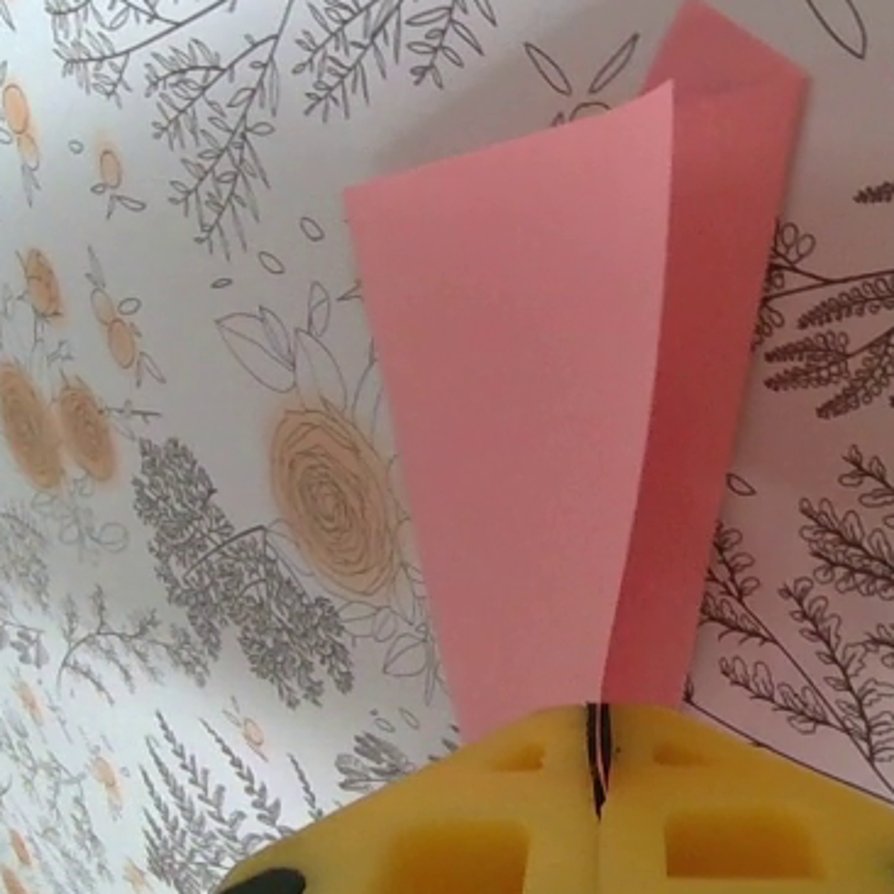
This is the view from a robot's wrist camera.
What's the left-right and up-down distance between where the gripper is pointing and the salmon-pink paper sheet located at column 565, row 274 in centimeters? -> 0.4 to the left, 3.1 up
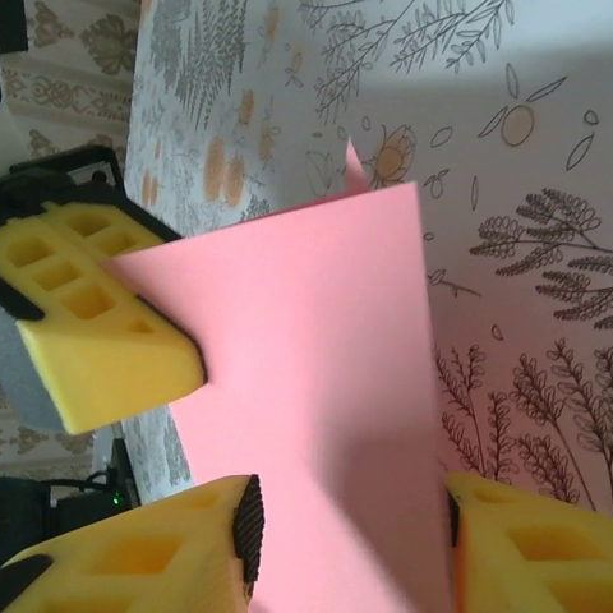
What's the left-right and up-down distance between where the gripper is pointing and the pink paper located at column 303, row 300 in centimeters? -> 0.8 to the left, 3.5 up
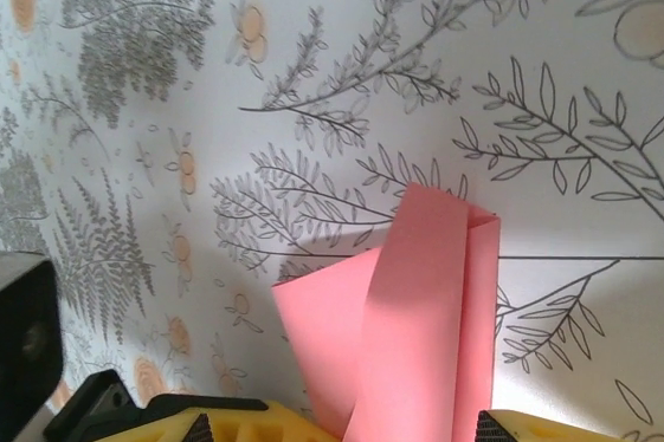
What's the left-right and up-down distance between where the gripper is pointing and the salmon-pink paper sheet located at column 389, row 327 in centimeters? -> 1.0 to the right, 1.5 up
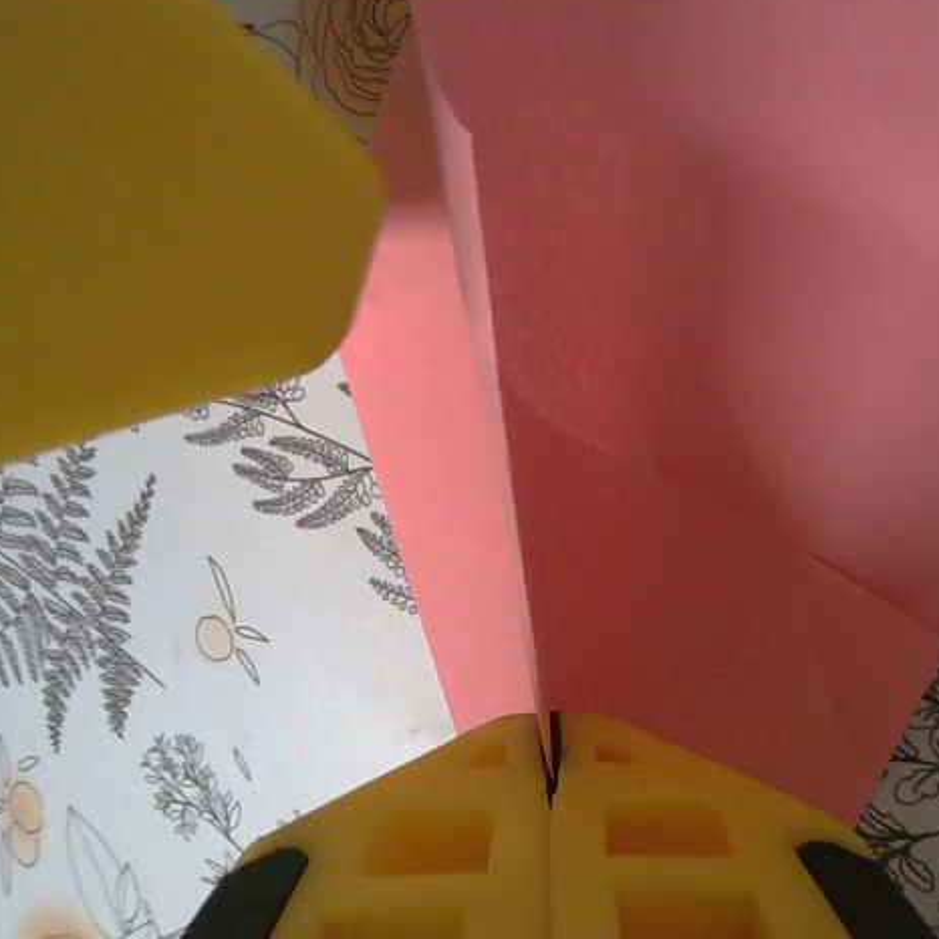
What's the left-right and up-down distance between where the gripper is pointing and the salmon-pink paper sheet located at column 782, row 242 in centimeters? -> 2.7 to the right, 5.6 up
